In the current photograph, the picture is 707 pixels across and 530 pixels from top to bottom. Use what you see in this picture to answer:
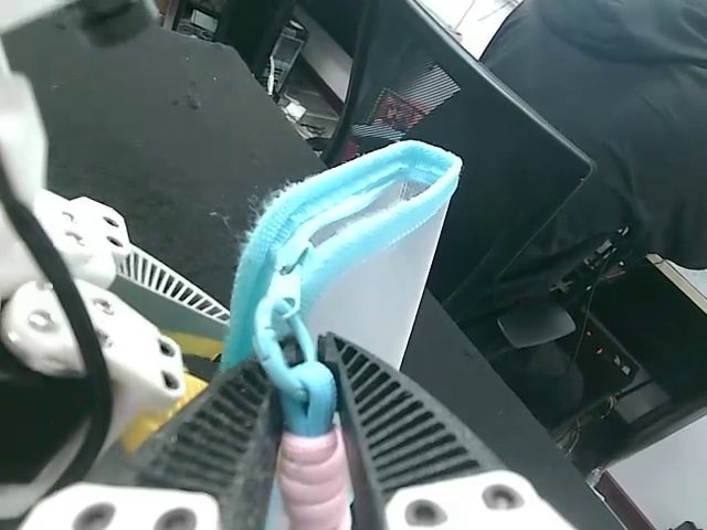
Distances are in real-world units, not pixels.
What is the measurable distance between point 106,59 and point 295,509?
490mm

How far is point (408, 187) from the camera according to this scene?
0.531 ft

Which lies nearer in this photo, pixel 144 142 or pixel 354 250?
pixel 354 250

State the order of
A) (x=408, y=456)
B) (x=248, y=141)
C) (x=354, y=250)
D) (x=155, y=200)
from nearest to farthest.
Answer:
(x=408, y=456), (x=354, y=250), (x=155, y=200), (x=248, y=141)

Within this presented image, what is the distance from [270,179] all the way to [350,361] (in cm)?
39.4

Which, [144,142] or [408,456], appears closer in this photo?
[408,456]

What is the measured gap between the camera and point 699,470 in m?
1.176

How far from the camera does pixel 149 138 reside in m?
0.432

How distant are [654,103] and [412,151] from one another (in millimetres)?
620

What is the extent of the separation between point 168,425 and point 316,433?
33 millimetres

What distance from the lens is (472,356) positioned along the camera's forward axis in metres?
0.470

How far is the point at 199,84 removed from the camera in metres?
0.539

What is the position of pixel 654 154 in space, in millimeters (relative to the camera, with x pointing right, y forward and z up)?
(395, 645, 138)

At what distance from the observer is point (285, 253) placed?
133 mm

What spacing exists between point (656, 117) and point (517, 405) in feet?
1.409

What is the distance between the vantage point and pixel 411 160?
6.30 inches

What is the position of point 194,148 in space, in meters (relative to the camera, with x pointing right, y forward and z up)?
(-0.138, 0.456, 0.103)

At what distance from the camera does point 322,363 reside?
111 millimetres

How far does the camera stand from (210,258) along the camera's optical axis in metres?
0.372

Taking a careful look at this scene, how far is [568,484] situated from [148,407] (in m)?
0.420

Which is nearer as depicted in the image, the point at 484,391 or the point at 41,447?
the point at 41,447

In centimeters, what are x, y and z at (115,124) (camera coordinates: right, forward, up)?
(-19.3, 42.1, 11.5)

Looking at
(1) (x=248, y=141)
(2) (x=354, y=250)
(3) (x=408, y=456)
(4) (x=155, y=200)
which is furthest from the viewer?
(1) (x=248, y=141)
